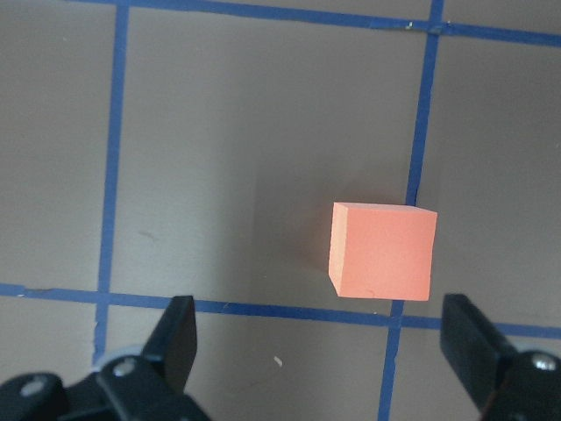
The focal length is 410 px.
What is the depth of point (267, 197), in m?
0.332
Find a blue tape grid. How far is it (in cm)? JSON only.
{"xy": [435, 28], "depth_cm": 32.1}
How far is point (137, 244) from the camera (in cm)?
33.5
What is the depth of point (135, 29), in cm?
32.1
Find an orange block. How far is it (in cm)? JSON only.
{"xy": [380, 253], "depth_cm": 27.7}
